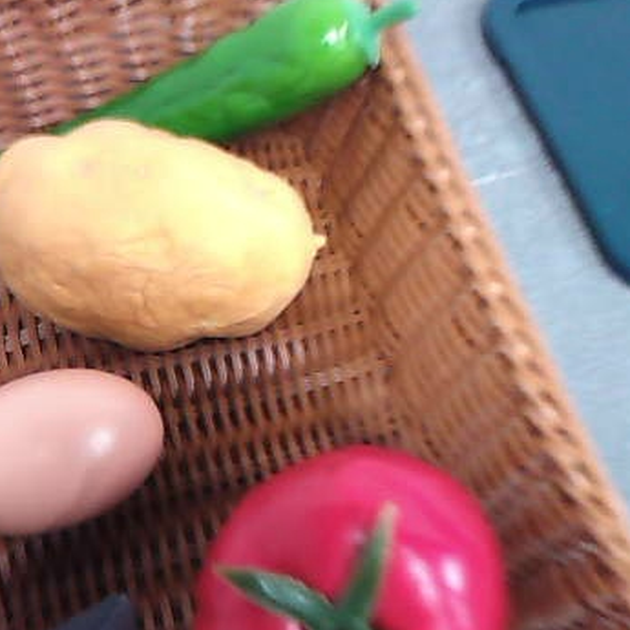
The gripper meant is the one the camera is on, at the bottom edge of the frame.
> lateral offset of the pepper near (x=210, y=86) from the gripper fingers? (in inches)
Compared with the fingertips, the pepper near (x=210, y=86) sits off to the side by 2.6 in to the left.
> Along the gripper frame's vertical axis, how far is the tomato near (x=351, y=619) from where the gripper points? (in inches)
The TCP, moving up or down in the gripper frame to center on the tomato near (x=351, y=619), needs to go 1.4 in down.
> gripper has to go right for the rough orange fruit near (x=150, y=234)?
No
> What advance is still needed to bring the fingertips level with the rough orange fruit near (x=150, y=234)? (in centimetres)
The forward distance from the fingertips along the tool axis to the rough orange fruit near (x=150, y=234) is 12.9 cm.
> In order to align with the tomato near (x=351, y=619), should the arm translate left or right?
The lateral correction needed for the tomato near (x=351, y=619) is to the left.
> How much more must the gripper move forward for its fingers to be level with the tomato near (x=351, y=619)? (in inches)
Only counting the approach direction, the tomato near (x=351, y=619) is forward of the fingertip plane by 1.9 in.
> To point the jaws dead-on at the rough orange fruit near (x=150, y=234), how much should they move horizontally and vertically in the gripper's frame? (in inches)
To line the gripper up with the rough orange fruit near (x=150, y=234) in its own frame, it should move 2.8 in to the left and 1.4 in up.
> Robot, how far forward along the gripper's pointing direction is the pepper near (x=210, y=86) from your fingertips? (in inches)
In the gripper's forward direction, the gap from the tips to the pepper near (x=210, y=86) measures 7.5 in.
